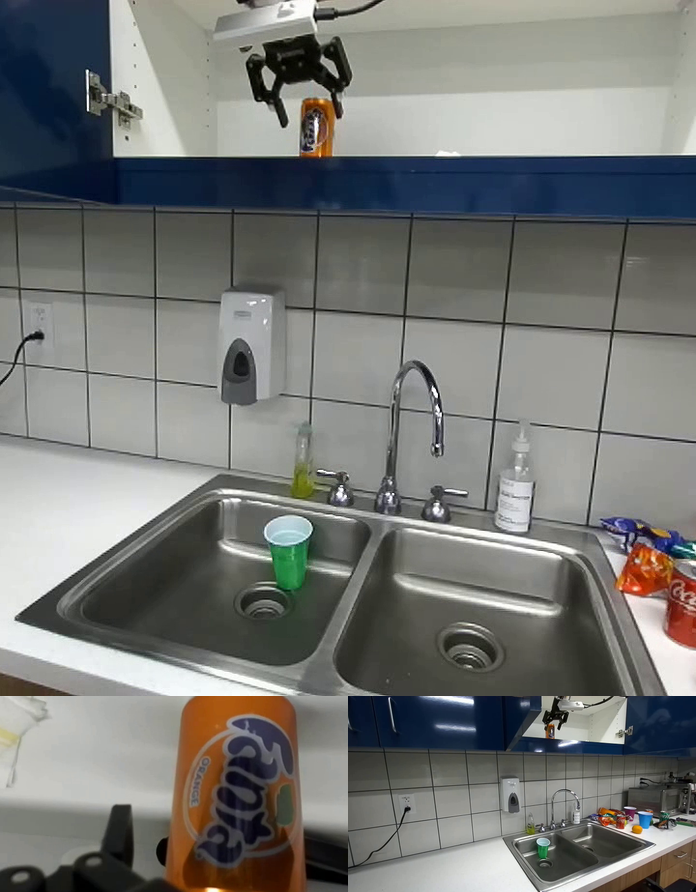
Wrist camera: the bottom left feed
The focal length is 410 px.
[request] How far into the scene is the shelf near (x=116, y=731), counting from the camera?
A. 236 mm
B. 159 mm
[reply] A
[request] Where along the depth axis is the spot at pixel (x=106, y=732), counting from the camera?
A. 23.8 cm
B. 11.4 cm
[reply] A
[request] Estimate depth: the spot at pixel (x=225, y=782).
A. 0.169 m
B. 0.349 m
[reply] A
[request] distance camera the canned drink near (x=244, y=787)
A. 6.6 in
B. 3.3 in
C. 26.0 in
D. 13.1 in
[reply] A
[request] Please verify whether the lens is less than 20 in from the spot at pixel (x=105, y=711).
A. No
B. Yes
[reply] B
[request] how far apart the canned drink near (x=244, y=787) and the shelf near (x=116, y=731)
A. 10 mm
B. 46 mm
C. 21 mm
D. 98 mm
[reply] D
